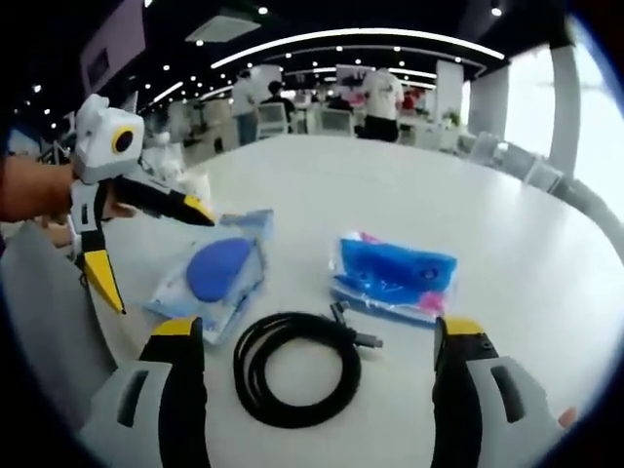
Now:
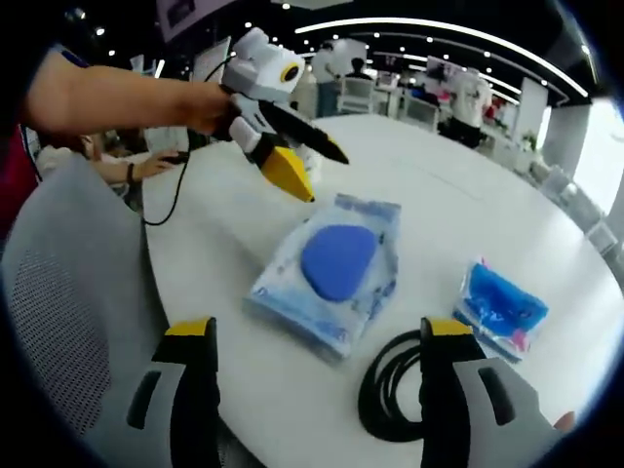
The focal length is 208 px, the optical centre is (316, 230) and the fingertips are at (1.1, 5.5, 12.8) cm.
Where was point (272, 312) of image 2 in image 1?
[165, 317]
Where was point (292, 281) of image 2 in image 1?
[179, 291]
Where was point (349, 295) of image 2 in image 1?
[222, 295]
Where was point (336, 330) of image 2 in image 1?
[208, 323]
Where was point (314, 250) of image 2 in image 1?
[195, 265]
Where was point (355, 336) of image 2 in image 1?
[221, 326]
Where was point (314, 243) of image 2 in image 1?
[196, 260]
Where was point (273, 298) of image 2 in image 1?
[164, 307]
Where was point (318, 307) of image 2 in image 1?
[196, 308]
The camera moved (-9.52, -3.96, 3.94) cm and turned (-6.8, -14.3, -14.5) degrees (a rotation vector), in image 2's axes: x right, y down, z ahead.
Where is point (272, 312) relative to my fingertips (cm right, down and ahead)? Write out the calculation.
Same point in image 1: (165, 317)
Lens distortion: too large to triangulate
Depth ≈ 16.7 cm
Right of the camera ≈ -3.8 cm
Down from the camera ≈ 7.2 cm
Offset = (right, down, depth) − fingertips = (-3.8, 7.2, 16.7) − (1.1, 5.5, 12.8) = (-4.9, 1.7, 3.9) cm
Would the fingertips close on that exact spot? no
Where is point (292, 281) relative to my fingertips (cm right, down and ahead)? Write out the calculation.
Same point in image 1: (179, 291)
Lens distortion: too large to triangulate
Depth ≈ 20.3 cm
Right of the camera ≈ -2.3 cm
Down from the camera ≈ 5.2 cm
Offset = (right, down, depth) − fingertips = (-2.3, 5.2, 20.3) − (1.1, 5.5, 12.8) = (-3.4, -0.3, 7.5) cm
Would the fingertips close on that exact spot? no
